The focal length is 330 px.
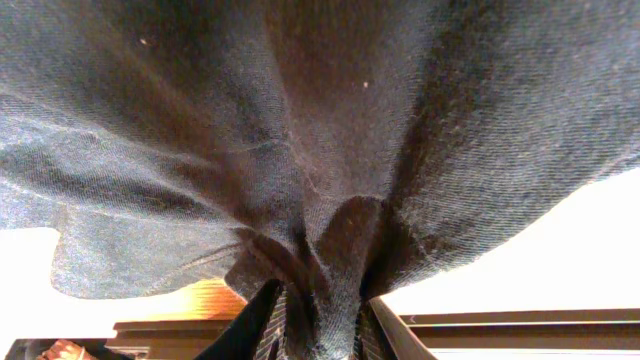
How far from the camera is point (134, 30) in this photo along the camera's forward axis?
2.53 inches

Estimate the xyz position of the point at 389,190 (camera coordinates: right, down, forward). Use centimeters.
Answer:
(1.9, 0.3, 9.0)

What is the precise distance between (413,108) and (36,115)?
0.301ft

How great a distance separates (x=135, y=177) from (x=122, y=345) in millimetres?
249

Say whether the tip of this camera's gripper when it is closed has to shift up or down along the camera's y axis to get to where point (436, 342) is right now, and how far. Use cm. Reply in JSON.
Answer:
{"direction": "down", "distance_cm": 6.2}

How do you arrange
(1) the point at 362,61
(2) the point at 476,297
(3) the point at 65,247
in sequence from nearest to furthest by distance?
(1) the point at 362,61 < (3) the point at 65,247 < (2) the point at 476,297

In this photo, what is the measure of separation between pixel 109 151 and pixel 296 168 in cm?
5.3

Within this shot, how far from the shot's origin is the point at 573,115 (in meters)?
0.067

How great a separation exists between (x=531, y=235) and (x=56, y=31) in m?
0.145

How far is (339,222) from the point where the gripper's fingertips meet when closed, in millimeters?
22

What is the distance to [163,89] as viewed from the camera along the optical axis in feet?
0.247

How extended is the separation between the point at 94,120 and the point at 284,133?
4.5cm

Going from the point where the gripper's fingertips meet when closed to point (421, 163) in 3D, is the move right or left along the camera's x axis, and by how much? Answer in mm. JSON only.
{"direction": "right", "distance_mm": 26}

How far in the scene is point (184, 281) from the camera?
0.146 meters

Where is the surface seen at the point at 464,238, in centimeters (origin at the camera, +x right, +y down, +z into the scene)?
(4.0, 1.6, 9.0)

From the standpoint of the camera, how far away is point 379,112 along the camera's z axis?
0.074m

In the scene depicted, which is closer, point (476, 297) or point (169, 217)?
point (169, 217)

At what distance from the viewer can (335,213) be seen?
95 mm

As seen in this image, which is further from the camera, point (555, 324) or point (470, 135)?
point (555, 324)

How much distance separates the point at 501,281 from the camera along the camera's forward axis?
0.487ft

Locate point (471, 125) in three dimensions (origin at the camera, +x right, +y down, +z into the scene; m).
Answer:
(0.033, -0.012, 0.070)

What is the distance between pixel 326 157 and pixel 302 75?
23 millimetres

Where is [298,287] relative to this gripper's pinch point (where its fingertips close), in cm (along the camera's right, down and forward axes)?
(-0.7, 0.1, 1.2)

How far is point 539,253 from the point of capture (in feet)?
0.409

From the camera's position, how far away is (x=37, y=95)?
72 mm

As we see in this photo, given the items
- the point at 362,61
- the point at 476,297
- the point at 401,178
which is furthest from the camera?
the point at 476,297

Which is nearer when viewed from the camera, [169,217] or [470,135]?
[470,135]
